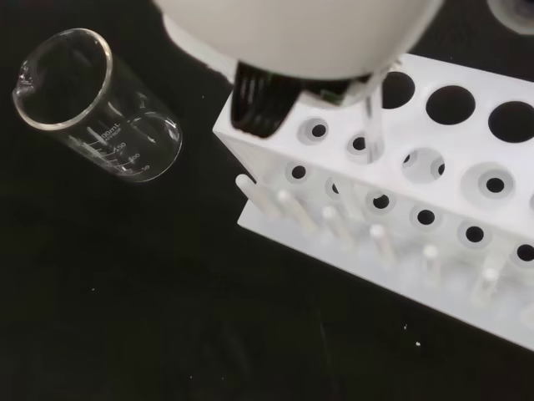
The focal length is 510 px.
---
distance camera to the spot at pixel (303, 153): 25.6 cm
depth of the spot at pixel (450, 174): 23.2 cm
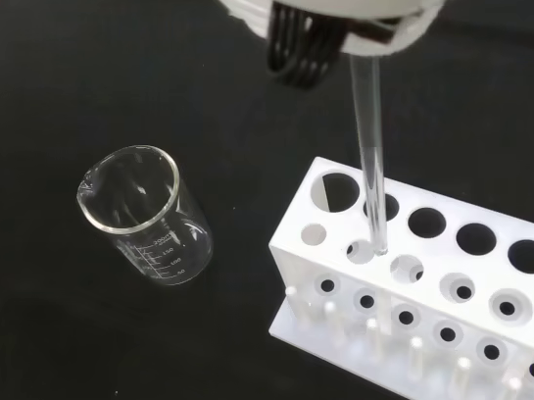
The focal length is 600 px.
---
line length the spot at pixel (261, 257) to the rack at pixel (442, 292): 16.6 cm
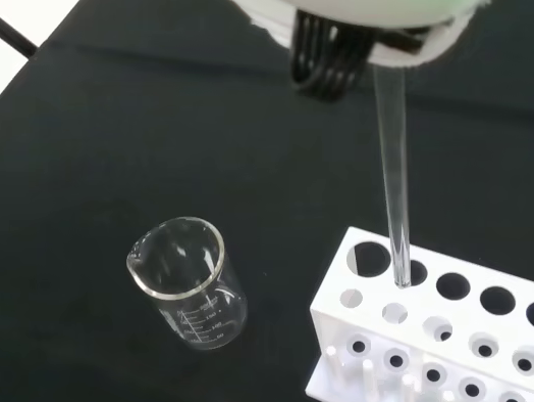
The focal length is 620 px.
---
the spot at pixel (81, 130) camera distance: 69.7 cm
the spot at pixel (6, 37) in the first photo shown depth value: 48.4 cm
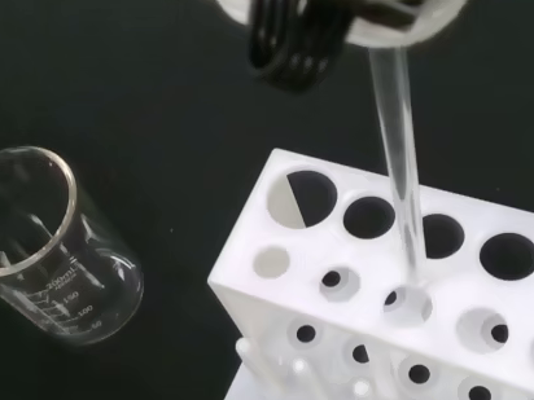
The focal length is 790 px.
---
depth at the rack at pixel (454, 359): 29.3 cm
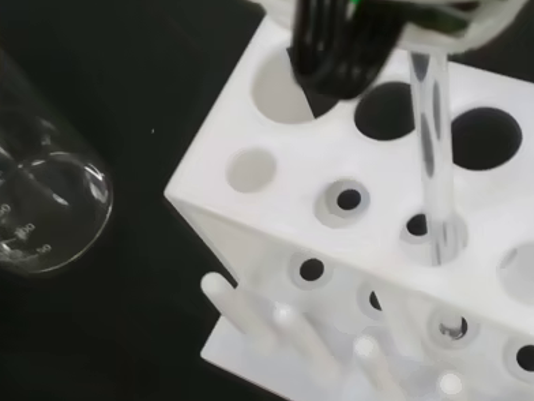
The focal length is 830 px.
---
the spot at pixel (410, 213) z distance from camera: 23.2 cm
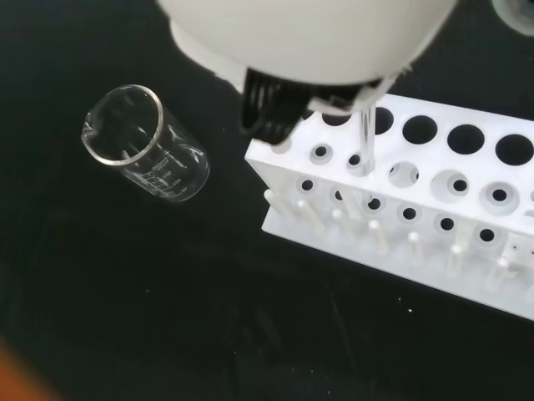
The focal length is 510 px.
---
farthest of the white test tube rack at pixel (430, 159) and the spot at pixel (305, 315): The spot at pixel (305, 315)
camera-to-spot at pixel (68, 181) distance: 52.0 cm
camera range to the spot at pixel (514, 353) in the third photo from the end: 28.9 cm
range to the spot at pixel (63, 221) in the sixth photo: 50.6 cm
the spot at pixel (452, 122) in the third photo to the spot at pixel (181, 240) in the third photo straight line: 29.8 cm
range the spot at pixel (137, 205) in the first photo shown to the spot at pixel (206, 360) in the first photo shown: 12.6 cm
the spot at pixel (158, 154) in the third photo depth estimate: 65.4 cm
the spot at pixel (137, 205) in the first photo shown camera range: 38.1 cm
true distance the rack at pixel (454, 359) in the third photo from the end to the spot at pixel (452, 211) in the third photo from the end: 6.3 cm
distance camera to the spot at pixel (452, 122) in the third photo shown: 61.1 cm
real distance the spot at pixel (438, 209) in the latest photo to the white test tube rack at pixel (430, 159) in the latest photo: 3.3 cm
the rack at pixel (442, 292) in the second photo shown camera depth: 33.8 cm
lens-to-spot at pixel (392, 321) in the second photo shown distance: 41.8 cm
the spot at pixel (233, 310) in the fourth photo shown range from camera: 35.9 cm
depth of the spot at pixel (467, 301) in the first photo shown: 29.1 cm
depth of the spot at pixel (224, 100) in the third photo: 68.6 cm
